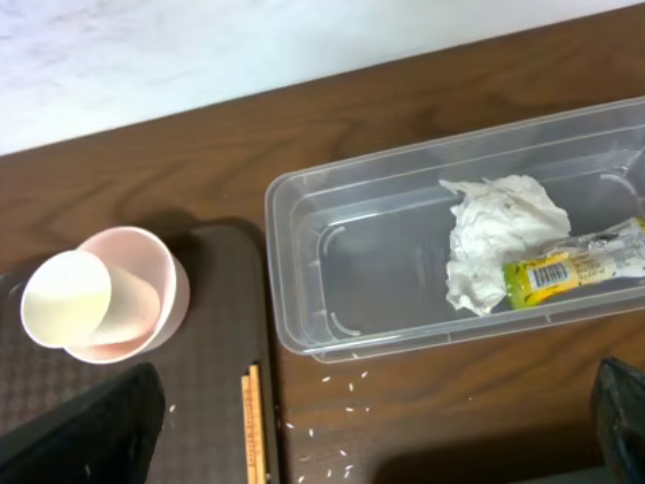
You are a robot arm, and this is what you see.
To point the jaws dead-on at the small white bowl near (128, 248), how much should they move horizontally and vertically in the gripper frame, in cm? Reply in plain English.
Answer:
To center the small white bowl near (128, 248) on the tool axis, the gripper moves 22.3 cm left and 10.2 cm down.
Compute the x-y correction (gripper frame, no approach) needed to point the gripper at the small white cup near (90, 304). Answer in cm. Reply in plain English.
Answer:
To line the gripper up with the small white cup near (90, 304) in its own frame, it should move 21.8 cm left and 11.5 cm down.
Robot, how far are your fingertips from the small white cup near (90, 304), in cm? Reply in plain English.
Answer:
About 32.6 cm from the small white cup near (90, 304).
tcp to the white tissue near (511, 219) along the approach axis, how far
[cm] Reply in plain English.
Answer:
26.7 cm in the pointing direction.
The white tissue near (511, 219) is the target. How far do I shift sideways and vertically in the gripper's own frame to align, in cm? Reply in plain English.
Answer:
In the gripper frame, pointing the fingers straight at the white tissue near (511, 219) calls for a shift of 11.7 cm right and 6.4 cm down.
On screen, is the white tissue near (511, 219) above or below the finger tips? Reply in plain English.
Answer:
In the frame, the white tissue near (511, 219) is above the finger tips.
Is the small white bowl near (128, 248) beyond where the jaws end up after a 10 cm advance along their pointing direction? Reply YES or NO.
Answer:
YES
